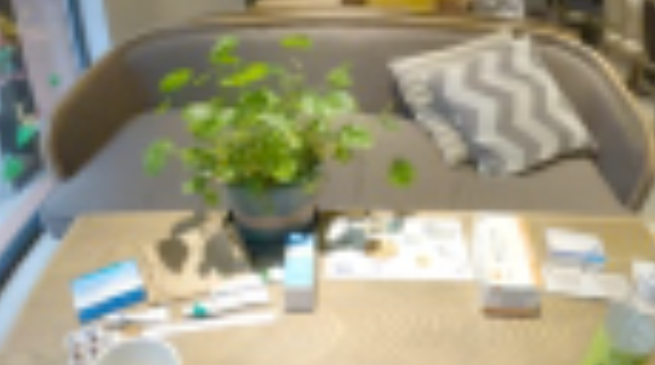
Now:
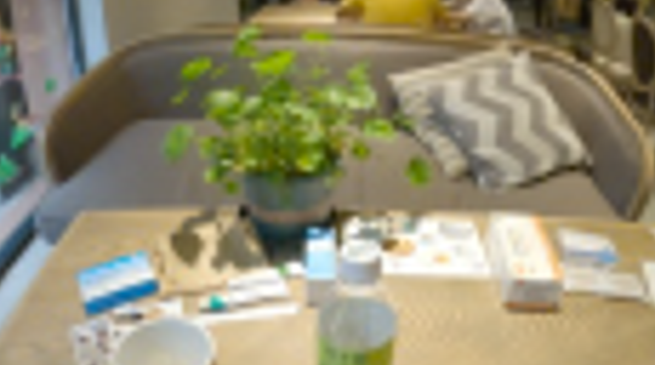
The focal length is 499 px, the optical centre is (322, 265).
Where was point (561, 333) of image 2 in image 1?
[538, 340]
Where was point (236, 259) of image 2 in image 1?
[219, 265]
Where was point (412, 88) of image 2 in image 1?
[412, 75]
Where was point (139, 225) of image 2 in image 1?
[132, 229]
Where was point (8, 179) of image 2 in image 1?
[18, 173]
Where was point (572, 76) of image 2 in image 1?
[576, 60]
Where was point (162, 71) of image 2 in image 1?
[164, 63]
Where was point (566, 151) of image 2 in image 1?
[569, 138]
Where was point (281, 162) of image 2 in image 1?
[259, 172]
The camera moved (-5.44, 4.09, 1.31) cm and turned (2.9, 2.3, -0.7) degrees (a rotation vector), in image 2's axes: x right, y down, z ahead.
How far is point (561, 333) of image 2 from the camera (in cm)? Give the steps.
Match in image 1: (538, 340)
Lens distortion: too large to triangulate
Depth ~ 58.1 cm
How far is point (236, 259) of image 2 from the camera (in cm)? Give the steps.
Match in image 1: (219, 265)
Lens distortion: small
With the camera's turn undone = (219, 265) rotated by (-2.9, -2.3, 0.7) degrees = (198, 289)
Shift in x = 198 - 236 = -38 px
Pixels from centre = 198 - 322 = -124 px
Depth = (focal length * move right - pixels from centre * move ahead) / shift = (499 * (-5.44) - (-124) * 1.31) / (-38) = (-2714.56 - (-162.44)) / (-38) = -2552.12 / (-38) = 67.2 cm
